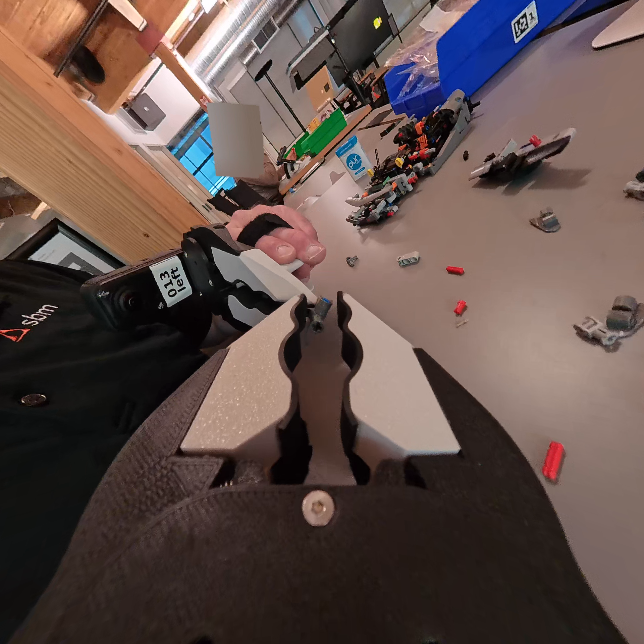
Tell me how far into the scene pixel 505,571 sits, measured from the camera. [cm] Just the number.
4.2
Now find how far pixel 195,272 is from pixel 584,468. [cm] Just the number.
27.8
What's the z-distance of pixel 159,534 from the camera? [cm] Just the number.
4.6
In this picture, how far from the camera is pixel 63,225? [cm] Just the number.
67.2
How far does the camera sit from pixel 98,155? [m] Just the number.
0.556
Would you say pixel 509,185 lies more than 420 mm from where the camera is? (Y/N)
N
